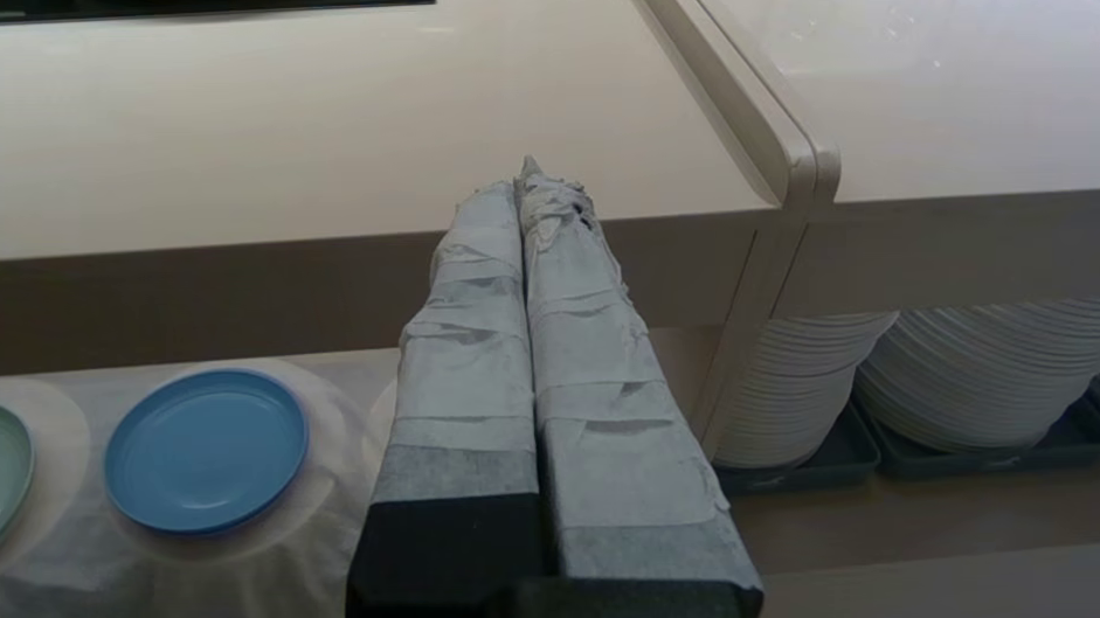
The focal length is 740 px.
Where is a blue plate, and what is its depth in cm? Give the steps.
Position in the image: (206, 450)
Edge pixels: (106, 451), (305, 451)
Size in pixels = 305 - 106 = 199 px
Real size: about 19.2 cm
Distance from the camera = focal length * real size / size in pixels = 740 * 19.2 / 199 = 71.4 cm
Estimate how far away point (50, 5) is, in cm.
57.0
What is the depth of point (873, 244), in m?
0.415
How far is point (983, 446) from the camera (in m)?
0.776
